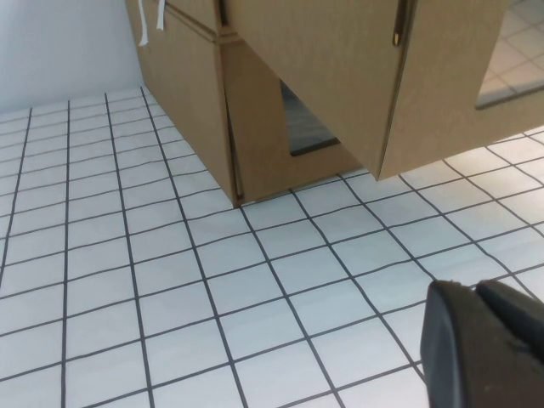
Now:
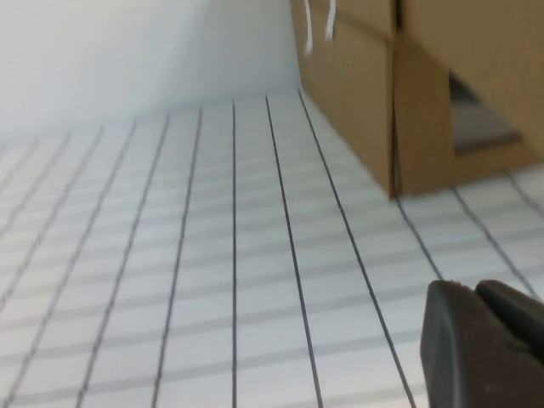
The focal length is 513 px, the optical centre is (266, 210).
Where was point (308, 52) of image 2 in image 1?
[144, 47]
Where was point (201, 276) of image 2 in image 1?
[25, 311]
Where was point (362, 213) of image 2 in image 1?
[207, 224]
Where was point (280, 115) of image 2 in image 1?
[119, 112]
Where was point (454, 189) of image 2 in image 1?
[293, 193]
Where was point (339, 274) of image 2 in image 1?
[182, 295]
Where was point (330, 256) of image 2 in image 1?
[173, 275]
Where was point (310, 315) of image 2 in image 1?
[151, 347]
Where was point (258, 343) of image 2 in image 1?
[92, 388]
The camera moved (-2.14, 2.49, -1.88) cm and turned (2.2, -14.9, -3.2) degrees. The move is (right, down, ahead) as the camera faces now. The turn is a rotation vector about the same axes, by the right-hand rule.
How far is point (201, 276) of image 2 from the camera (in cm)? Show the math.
Match in image 1: (25, 311)
Lens distortion: small
Without the rotation = (25, 311) rotated by (-2.2, 14.9, 3.2) degrees = (167, 313)
Disparity in y = 313 − 276 = 37 px
Pixels from centre = 313 − 210 = 103 px
Depth = (focal length × move down − pixels from centre × move ahead) / disparity = (513 × 2.49 − 103 × (-1.88)) / 37 = (1277.37 − (-193.64)) / 37 = 1471.01 / 37 = 39.8 cm
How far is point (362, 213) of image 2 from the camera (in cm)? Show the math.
Match in image 1: (207, 224)
Lens distortion: small
Without the rotation = (207, 224) rotated by (-2.2, 14.9, 3.2) degrees = (340, 244)
Disparity in y = 244 − 213 = 31 px
Pixels from centre = 244 − 210 = 34 px
Depth = (focal length × move down − pixels from centre × move ahead) / disparity = (513 × 2.49 − 34 × (-1.88)) / 31 = (1277.37 − (-63.92)) / 31 = 1341.29 / 31 = 43.3 cm
